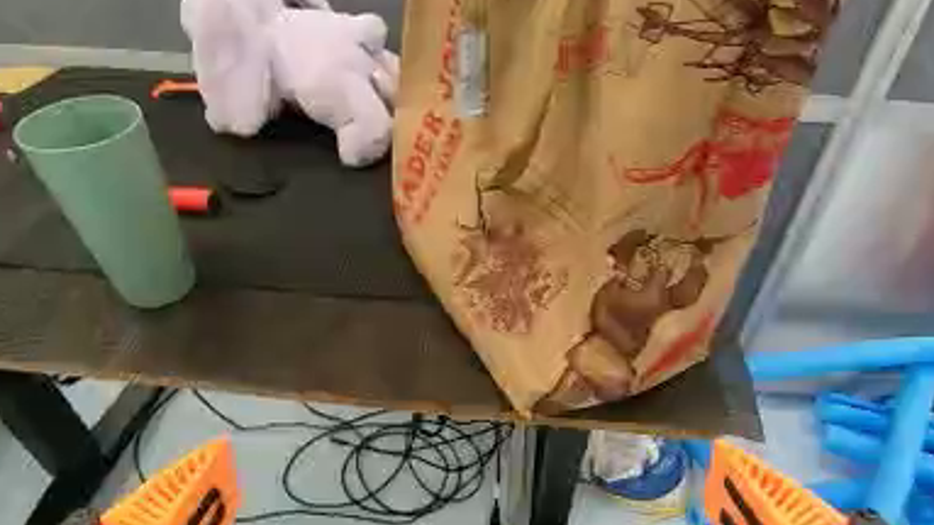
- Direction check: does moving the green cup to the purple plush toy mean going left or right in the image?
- right
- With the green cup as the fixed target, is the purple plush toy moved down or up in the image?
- down
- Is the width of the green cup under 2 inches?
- no
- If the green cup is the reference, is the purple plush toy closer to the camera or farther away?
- farther
